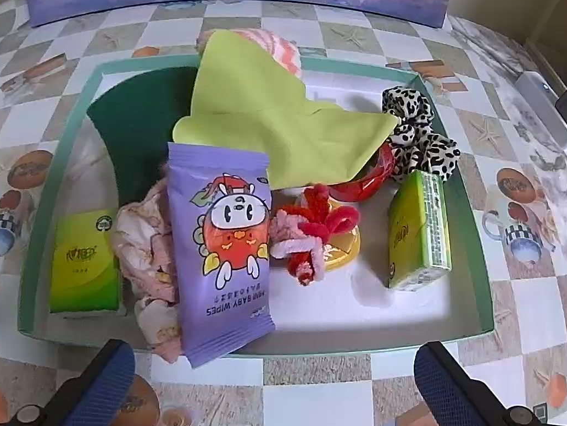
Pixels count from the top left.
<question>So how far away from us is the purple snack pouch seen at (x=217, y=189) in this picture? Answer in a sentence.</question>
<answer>The purple snack pouch seen at (x=217, y=189) is at a depth of 151 millimetres.</answer>
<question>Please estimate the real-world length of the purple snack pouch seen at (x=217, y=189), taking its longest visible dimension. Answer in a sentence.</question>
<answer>In the real world, the longest dimension of the purple snack pouch seen at (x=217, y=189) is about 100 millimetres.</answer>
